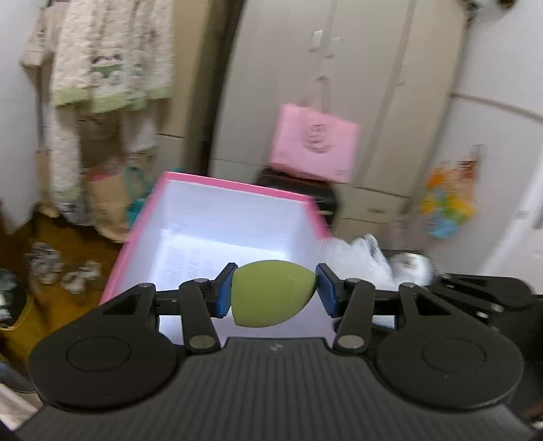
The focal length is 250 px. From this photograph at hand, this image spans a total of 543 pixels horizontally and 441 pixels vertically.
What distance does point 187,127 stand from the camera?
110.7 cm

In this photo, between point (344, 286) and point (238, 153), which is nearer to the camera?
point (344, 286)

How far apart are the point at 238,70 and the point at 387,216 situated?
1065 millimetres

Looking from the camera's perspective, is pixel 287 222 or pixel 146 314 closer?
pixel 146 314

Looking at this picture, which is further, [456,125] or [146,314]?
[456,125]

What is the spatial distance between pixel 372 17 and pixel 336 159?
666 mm

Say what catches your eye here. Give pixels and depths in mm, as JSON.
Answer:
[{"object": "smooth olive-green egg-shaped sponge", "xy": [271, 293], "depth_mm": 131}, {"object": "open pink box", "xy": [234, 222], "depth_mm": 371}]

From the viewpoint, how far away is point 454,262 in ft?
2.74

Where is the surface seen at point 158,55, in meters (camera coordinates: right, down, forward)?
(-0.454, -0.608, 0.778)

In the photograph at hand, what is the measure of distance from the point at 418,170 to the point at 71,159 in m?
1.54

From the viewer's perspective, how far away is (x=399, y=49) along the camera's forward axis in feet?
2.79

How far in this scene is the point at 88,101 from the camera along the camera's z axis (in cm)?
56.7

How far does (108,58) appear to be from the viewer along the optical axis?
0.55 m

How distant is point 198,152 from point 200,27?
2.165ft

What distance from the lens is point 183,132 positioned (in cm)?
111.0

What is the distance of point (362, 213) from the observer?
129.4 cm

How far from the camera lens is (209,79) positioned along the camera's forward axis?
44.08 inches

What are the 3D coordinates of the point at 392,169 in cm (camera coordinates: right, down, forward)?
(59.5, -20.5, 116.7)
